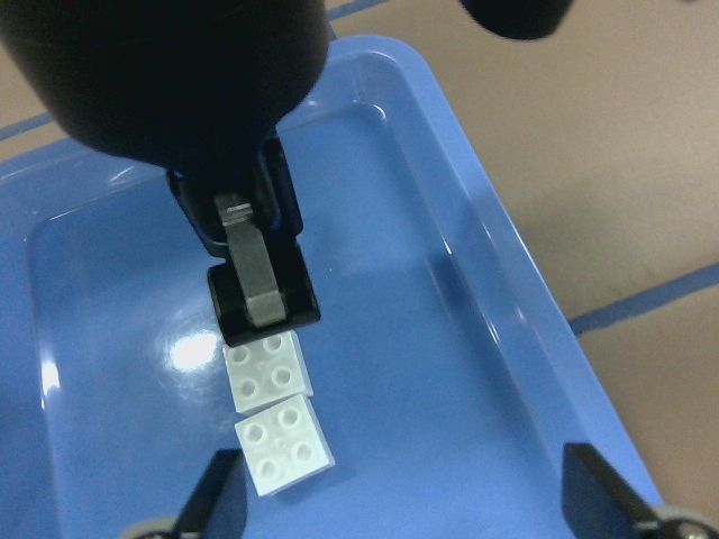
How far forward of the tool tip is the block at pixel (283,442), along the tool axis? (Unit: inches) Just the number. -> 2.3
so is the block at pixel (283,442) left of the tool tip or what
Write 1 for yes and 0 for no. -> 1
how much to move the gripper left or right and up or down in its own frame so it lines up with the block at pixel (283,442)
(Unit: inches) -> left by 1.8, down by 0.9
